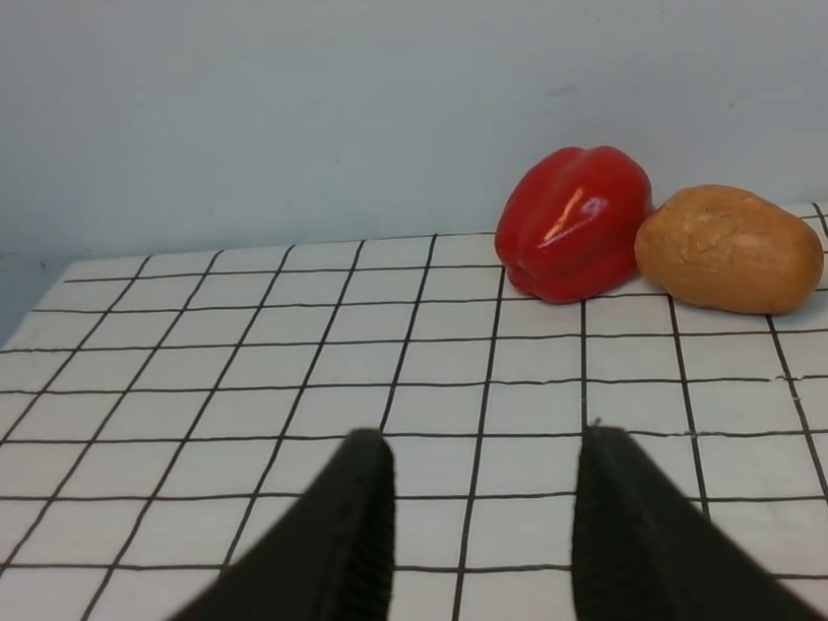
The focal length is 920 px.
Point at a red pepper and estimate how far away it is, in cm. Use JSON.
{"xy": [576, 210], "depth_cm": 47.5}
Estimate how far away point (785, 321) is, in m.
0.463
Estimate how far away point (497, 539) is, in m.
0.357
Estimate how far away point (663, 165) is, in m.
0.573
